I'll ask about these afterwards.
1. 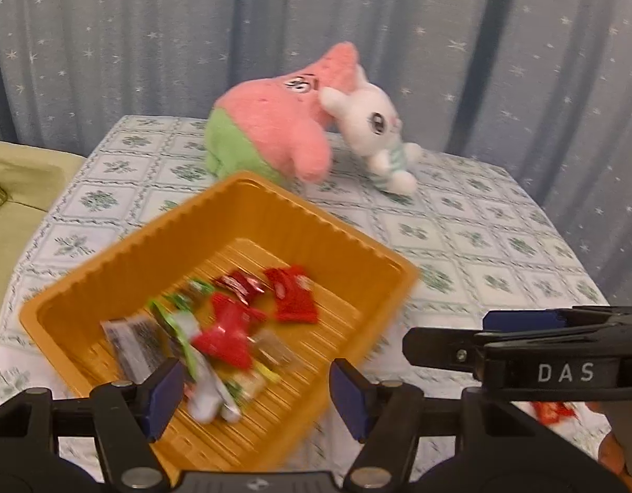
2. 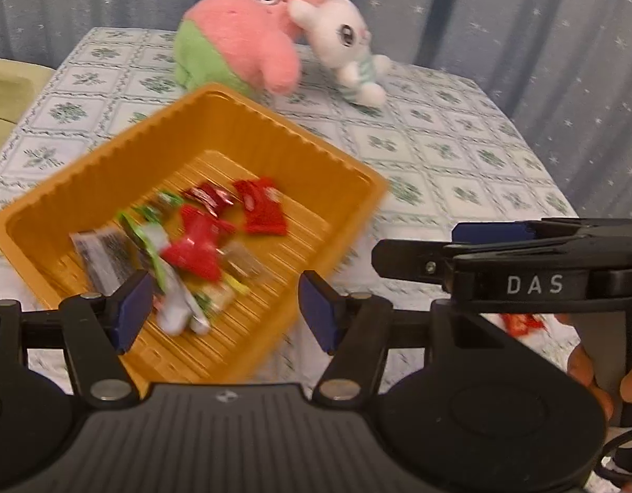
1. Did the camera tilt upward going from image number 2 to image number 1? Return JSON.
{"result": "yes"}
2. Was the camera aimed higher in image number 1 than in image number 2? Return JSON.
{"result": "yes"}
